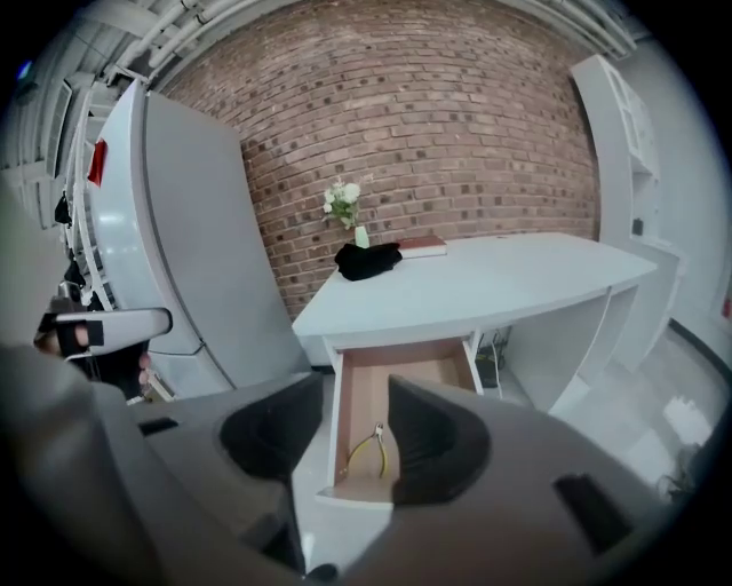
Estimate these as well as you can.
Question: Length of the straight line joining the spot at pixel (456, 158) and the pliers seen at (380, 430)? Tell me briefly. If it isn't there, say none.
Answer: I get 104.2cm.

